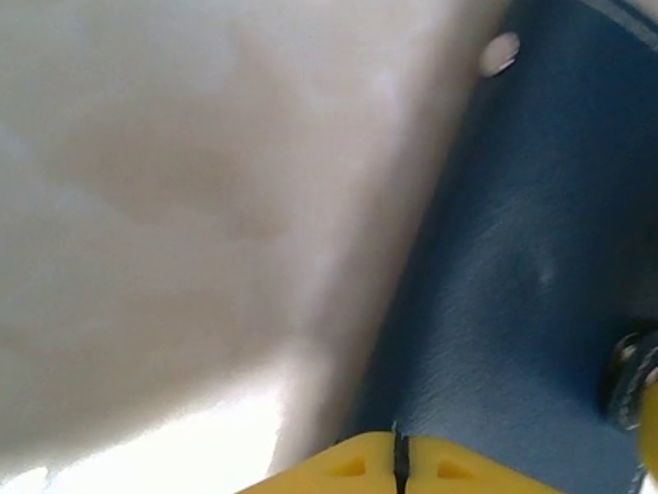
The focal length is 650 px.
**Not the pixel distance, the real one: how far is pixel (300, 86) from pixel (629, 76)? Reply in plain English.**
Roughly 0.055 m.

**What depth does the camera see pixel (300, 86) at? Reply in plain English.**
0.099 m from the camera.

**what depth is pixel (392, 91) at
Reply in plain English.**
About 0.106 m.

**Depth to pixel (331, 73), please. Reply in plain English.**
I'd say 0.101 m.

